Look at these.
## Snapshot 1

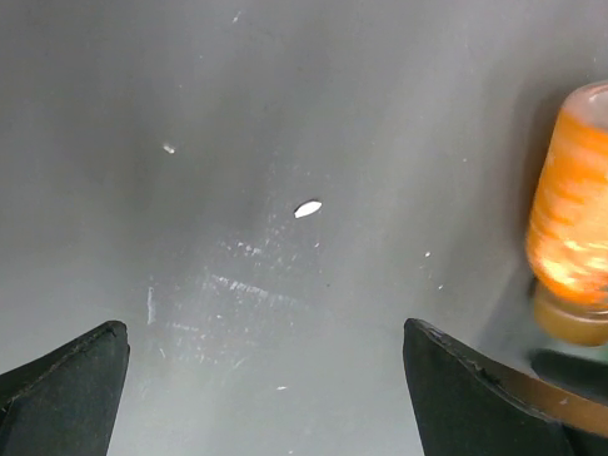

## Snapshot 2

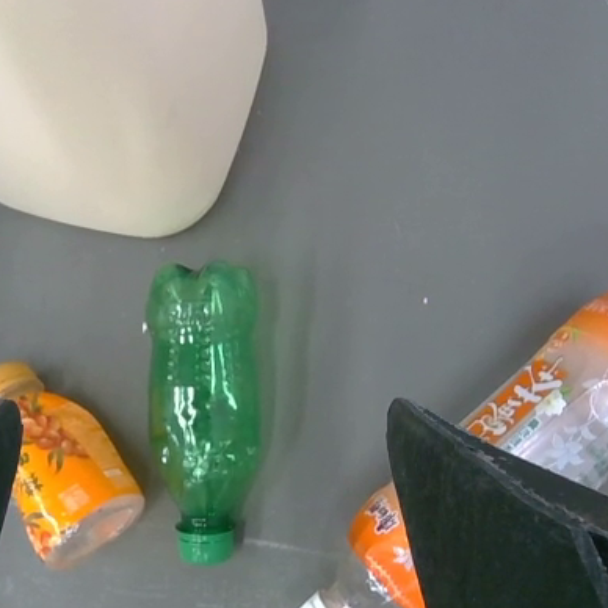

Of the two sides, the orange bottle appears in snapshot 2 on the left.
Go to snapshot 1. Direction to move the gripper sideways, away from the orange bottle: left.
